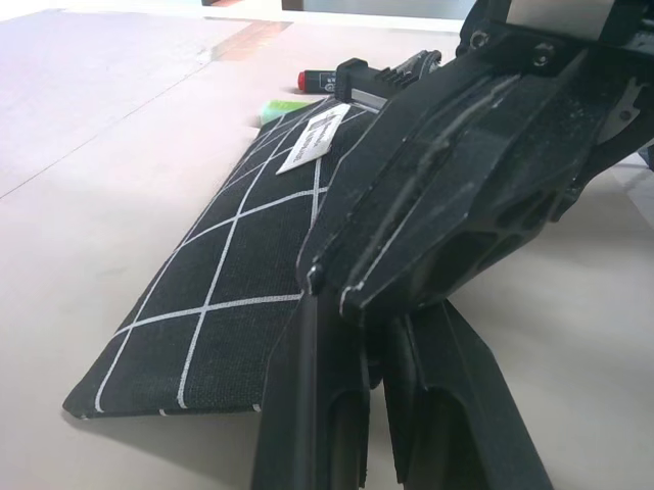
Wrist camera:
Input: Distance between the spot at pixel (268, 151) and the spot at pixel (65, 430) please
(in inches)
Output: 5.9 in
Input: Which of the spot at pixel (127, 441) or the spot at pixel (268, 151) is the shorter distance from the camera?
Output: The spot at pixel (127, 441)
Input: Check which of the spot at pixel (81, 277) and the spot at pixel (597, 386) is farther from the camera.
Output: The spot at pixel (81, 277)
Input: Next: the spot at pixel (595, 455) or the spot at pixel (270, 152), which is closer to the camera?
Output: The spot at pixel (595, 455)
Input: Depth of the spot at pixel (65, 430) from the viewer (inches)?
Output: 5.4 in
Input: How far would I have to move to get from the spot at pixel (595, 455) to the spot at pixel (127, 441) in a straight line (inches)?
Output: 6.1 in
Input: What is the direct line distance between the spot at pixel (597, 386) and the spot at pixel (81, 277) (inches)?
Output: 9.1 in
